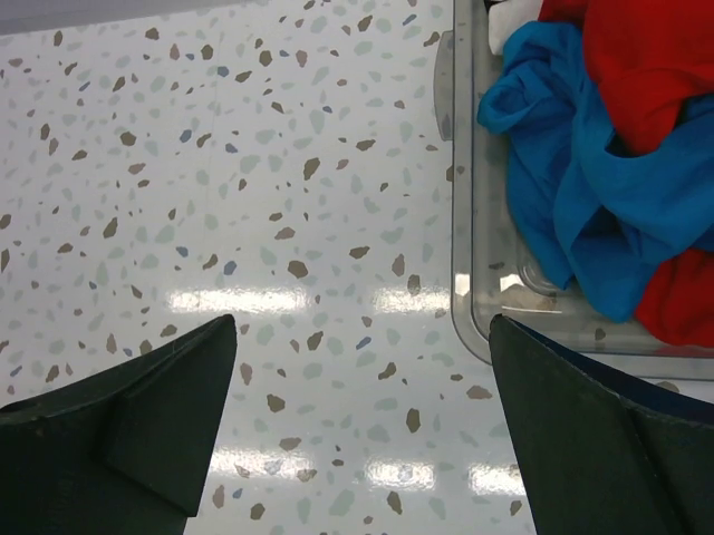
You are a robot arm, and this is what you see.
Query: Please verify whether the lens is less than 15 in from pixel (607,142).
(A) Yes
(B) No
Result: A
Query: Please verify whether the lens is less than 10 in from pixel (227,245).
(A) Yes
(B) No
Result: B
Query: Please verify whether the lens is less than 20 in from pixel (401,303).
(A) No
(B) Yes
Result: B
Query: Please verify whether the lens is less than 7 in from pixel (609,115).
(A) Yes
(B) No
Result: B
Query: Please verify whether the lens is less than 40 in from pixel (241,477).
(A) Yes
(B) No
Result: A
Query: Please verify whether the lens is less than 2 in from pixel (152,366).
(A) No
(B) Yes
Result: A
